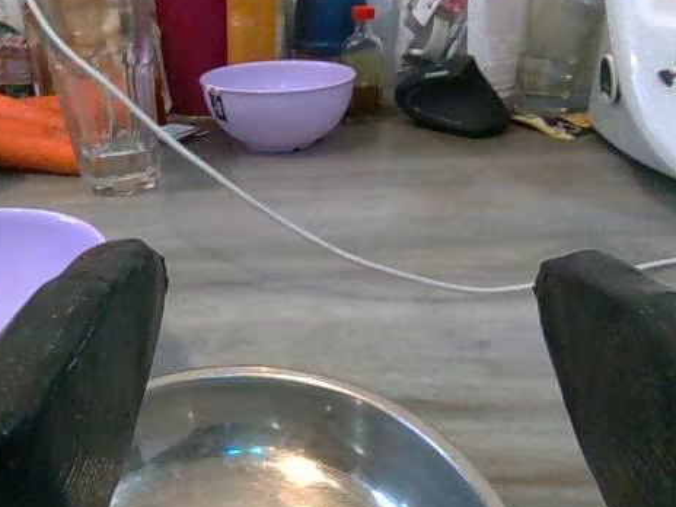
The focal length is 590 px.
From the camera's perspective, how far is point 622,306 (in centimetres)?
7.9

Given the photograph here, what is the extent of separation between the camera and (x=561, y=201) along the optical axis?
1.352 ft

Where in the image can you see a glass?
[112,143]

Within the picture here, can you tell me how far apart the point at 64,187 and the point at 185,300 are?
0.706 ft

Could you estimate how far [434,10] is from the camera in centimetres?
57.2

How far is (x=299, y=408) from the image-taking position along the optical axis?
0.193 m

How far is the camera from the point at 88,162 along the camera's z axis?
430 mm

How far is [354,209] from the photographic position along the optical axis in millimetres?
403

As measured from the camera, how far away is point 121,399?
0.258 ft

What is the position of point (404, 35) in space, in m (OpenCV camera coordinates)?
(0.066, -0.218, 0.591)

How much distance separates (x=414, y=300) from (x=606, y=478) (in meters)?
0.216

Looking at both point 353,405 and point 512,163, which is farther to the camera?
point 512,163

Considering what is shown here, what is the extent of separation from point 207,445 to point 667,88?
355mm

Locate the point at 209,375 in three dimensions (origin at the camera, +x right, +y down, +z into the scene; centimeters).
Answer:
(-4.4, 4.1, 19.8)

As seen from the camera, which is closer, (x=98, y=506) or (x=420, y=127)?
(x=98, y=506)

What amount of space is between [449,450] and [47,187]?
0.395 metres

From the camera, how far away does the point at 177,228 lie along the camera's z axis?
15.05 inches

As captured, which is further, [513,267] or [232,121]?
[232,121]
